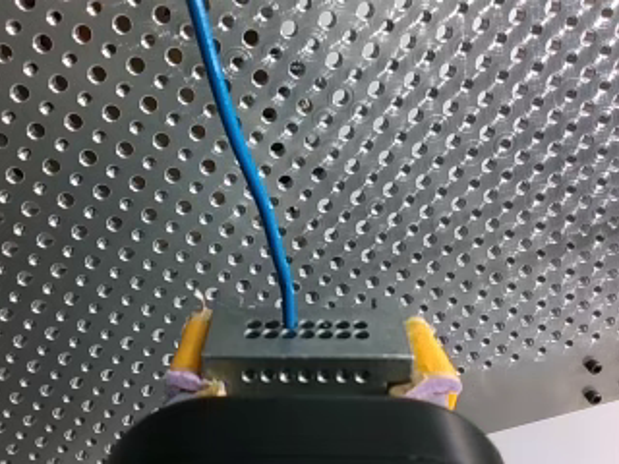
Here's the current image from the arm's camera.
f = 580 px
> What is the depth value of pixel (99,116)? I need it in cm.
Roughly 30.0 centimeters.
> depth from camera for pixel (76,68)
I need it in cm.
Roughly 28.9 centimeters.
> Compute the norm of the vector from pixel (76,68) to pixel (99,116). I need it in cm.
Roughly 2.5 centimeters.
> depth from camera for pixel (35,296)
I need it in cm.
Roughly 33.7 centimeters.
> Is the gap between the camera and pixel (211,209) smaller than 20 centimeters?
Nope.
